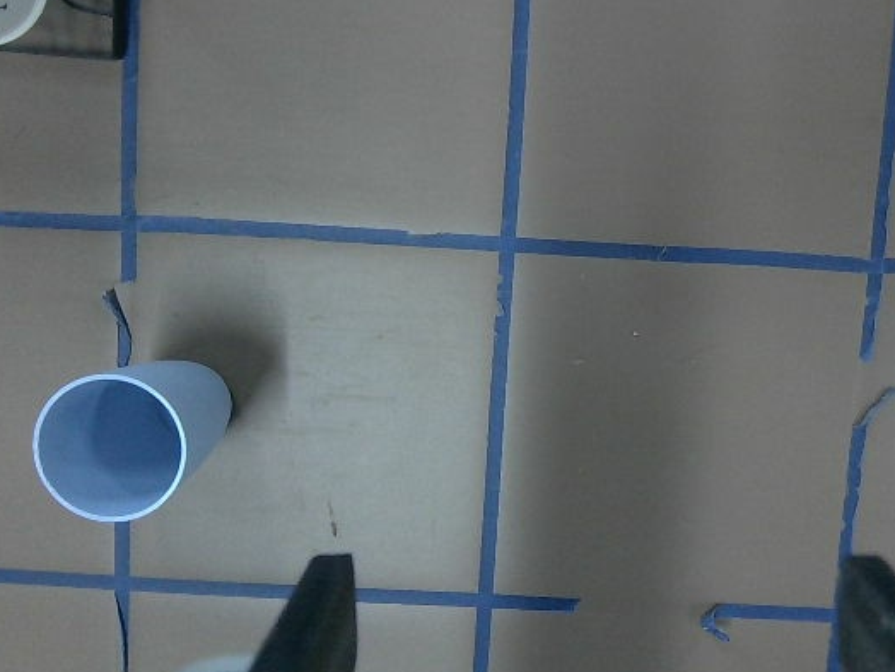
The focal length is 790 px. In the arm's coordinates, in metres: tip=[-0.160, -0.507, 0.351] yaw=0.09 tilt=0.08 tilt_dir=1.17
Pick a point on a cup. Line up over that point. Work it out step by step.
Cup: at (127, 431)
Going straight down, the gripper lands at: (533, 354)
Offset right in the image ≈ -0.248 m
Offset up in the image ≈ -0.036 m
Image right, in the arm's axes = (cos(yaw), sin(yaw)) = (cos(0.09), sin(0.09)) = (0.996, 0.090)
Image up, in the arm's axes = (-sin(yaw), cos(yaw)) = (-0.090, 0.996)
Move = offset right × image right + offset up × image up = -0.248 × (0.996, 0.090) + (-0.036) × (-0.090, 0.996) = (-0.244, -0.058) m
New position = tip + move = (-0.160, -0.507) + (-0.244, -0.058) = (-0.404, -0.565) m
Distance to move = √((-0.244)² + (-0.058)²) = 0.251 m
Lined up already (within 0.02 m)? 0.251 ≥ 0.02, so no
